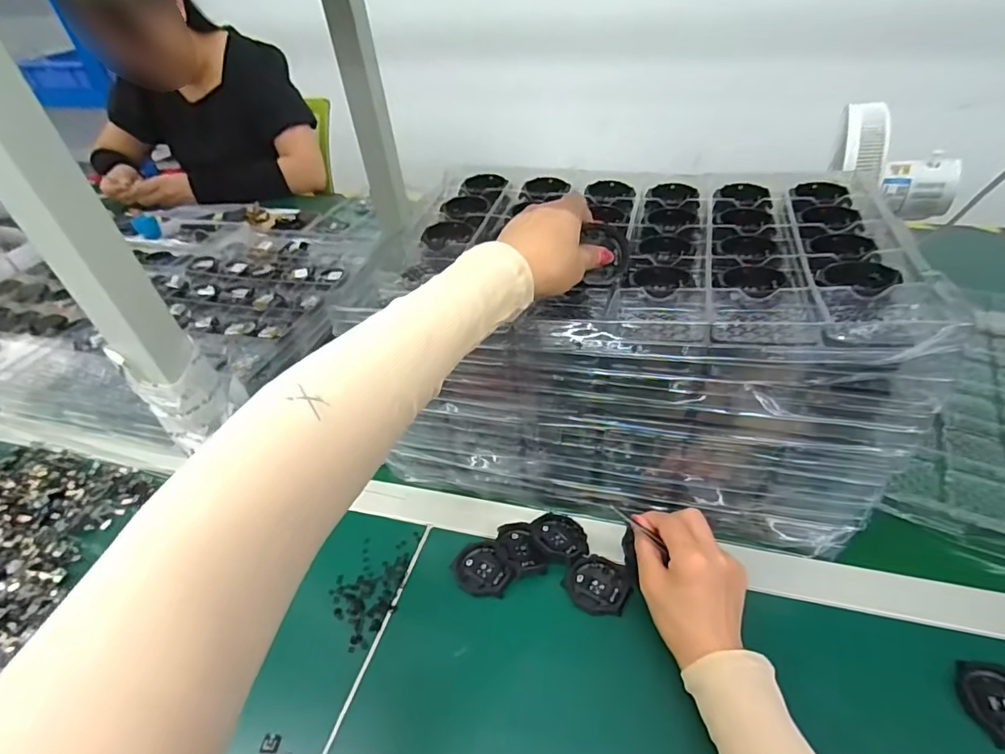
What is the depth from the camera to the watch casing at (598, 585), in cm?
42.1
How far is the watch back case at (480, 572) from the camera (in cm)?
43.7
